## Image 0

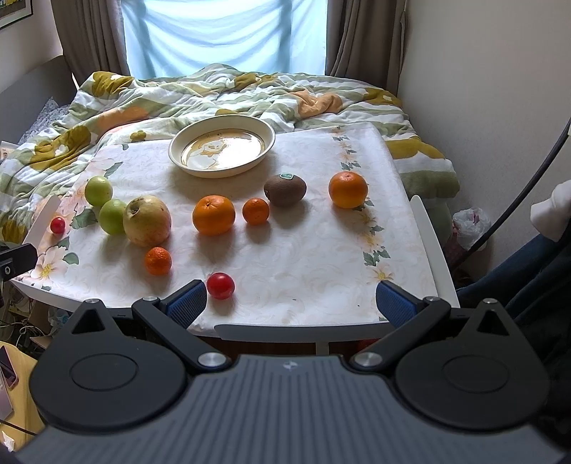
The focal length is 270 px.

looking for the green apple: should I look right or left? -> left
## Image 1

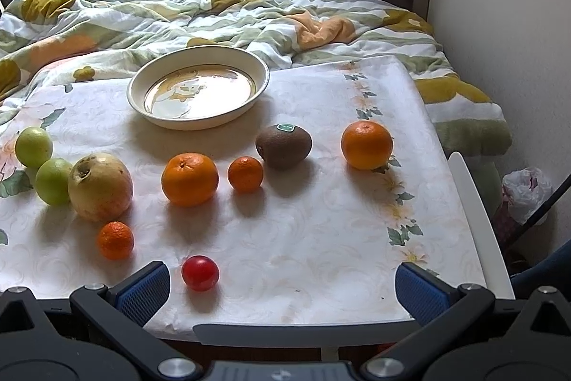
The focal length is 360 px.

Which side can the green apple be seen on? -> left
